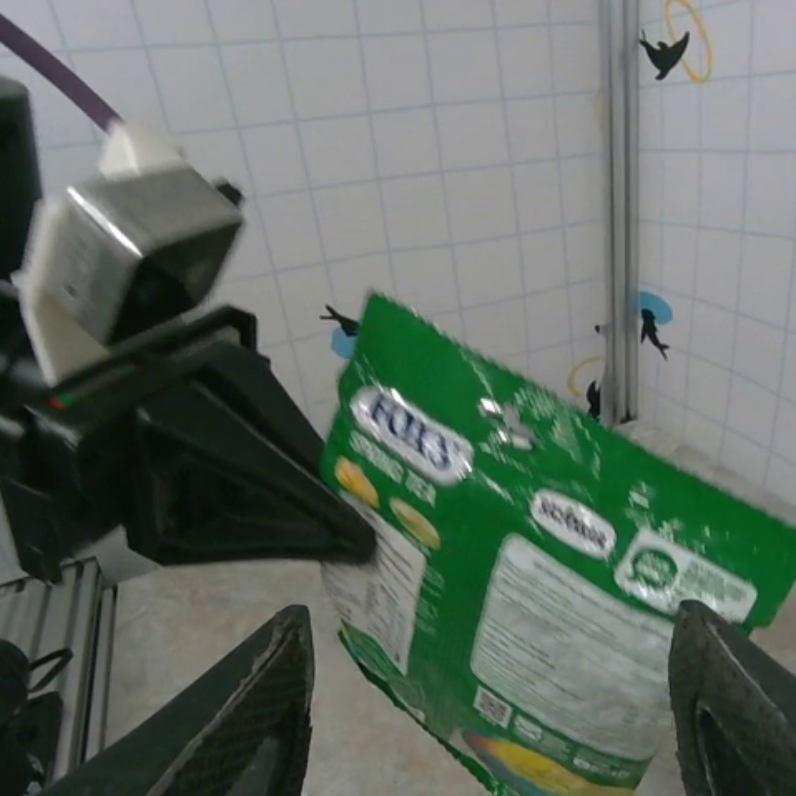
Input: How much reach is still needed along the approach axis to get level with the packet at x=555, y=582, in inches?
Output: 2
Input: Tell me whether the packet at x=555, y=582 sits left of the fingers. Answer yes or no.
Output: No
